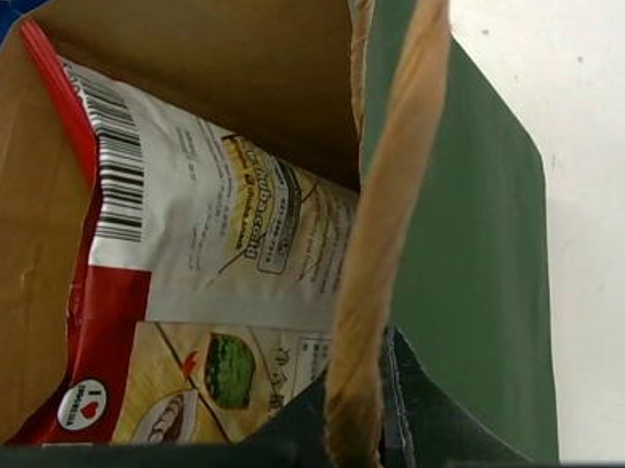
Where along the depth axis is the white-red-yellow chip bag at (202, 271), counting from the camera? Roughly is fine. Estimated at 237 millimetres.
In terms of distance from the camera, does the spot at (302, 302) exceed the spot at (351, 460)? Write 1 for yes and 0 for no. 1
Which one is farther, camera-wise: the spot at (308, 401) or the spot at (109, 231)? The more distant is the spot at (109, 231).
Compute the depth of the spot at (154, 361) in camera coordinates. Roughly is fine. 224 millimetres.
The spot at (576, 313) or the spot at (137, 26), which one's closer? The nearer one is the spot at (137, 26).
